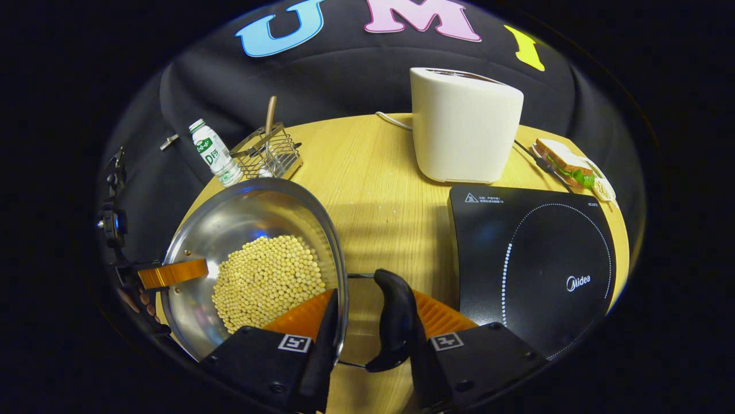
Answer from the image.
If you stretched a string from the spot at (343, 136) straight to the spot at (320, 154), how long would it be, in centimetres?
8.4 centimetres
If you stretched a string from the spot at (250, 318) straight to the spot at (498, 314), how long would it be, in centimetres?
24.0 centimetres
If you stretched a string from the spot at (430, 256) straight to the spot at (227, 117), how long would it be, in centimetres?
81.5 centimetres
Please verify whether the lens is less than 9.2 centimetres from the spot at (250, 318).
no
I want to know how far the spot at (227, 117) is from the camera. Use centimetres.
46.0 centimetres
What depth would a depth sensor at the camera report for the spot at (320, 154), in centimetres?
34.7 centimetres
